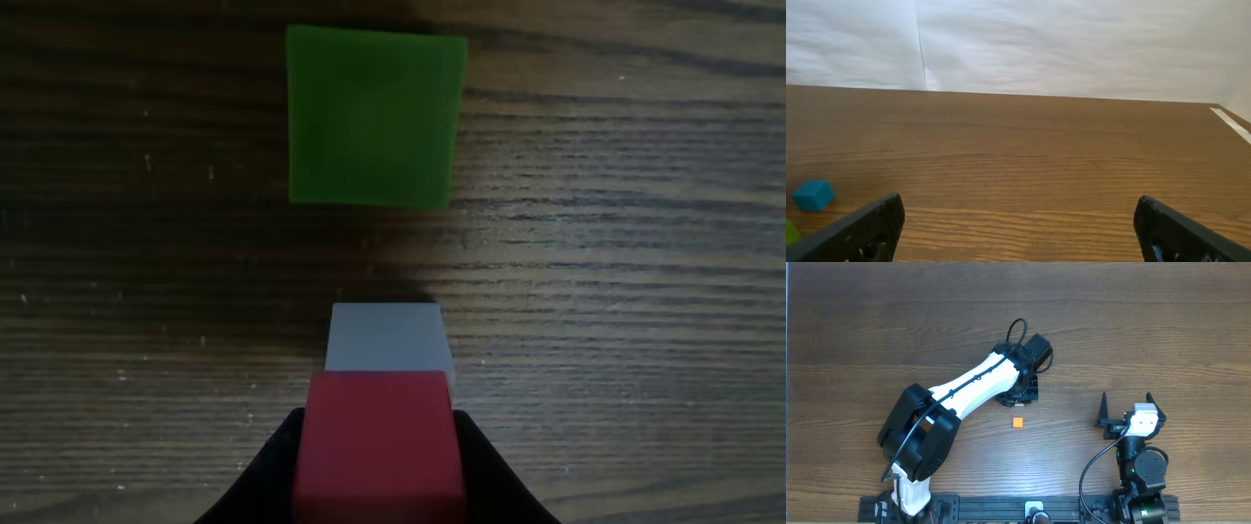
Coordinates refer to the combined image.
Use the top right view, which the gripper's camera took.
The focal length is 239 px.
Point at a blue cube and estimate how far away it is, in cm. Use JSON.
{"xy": [813, 194], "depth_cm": 28.9}
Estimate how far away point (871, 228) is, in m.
0.078
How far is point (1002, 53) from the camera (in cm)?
58.4
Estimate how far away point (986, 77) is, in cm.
61.6
